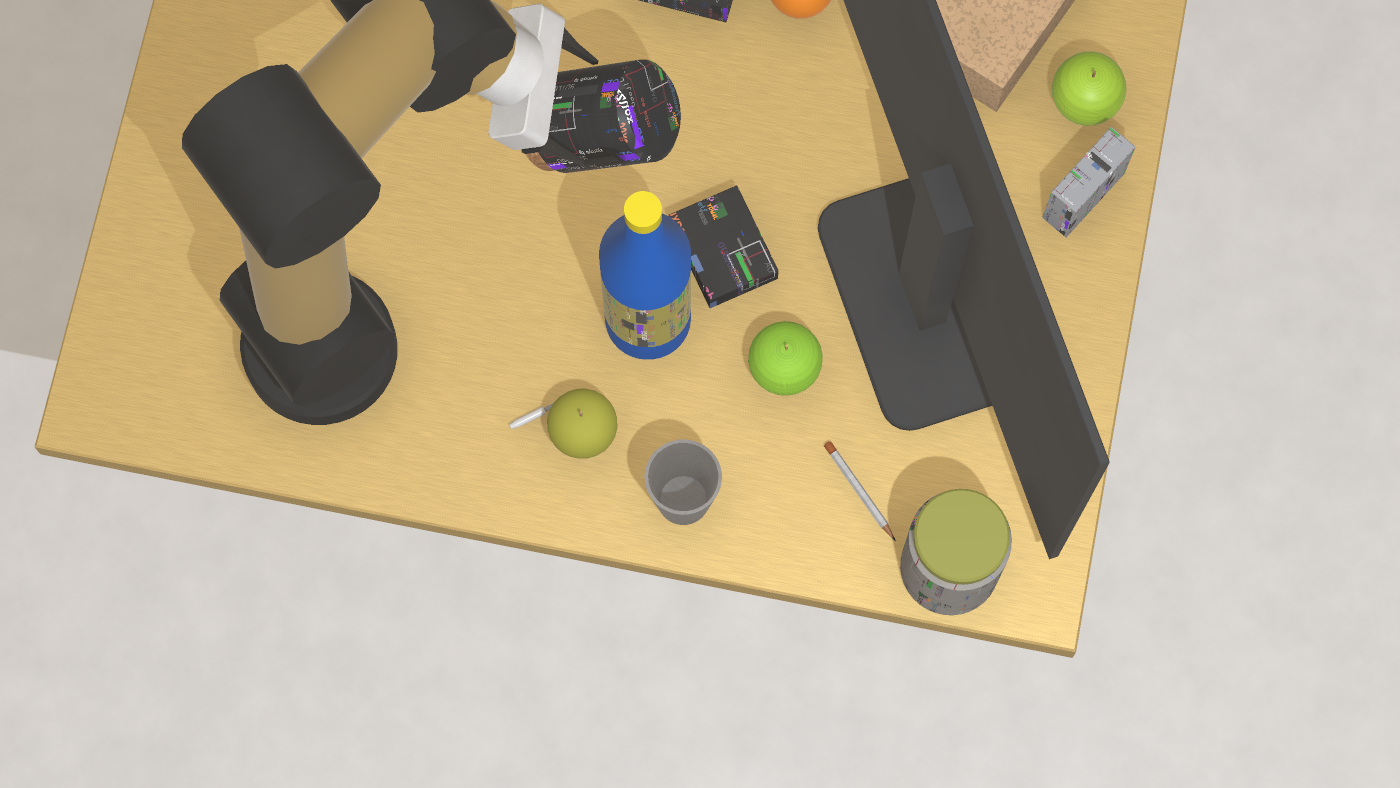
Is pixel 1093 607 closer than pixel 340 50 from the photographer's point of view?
No

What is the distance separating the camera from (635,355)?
8.799 feet

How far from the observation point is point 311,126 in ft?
7.314

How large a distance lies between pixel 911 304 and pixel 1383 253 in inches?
38.70

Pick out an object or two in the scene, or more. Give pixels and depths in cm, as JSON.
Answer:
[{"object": "jar", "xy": [955, 551], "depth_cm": 250.9}]

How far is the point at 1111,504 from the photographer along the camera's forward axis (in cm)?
338.8

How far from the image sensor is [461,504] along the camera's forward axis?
2654 mm

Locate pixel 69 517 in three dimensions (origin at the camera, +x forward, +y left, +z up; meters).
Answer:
(3.381, 0.698, -0.137)

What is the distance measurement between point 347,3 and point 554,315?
1.313ft

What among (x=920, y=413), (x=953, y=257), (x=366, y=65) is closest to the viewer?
(x=366, y=65)

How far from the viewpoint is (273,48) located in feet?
9.071

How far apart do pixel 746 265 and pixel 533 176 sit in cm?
21.2

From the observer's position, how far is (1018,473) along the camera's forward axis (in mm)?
2582

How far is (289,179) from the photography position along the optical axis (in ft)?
7.246

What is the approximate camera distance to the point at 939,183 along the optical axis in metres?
2.437

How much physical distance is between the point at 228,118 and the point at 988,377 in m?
0.712

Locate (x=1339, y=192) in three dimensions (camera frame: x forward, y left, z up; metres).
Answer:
(3.485, -0.729, 0.230)

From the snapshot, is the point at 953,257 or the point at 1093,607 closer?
the point at 953,257
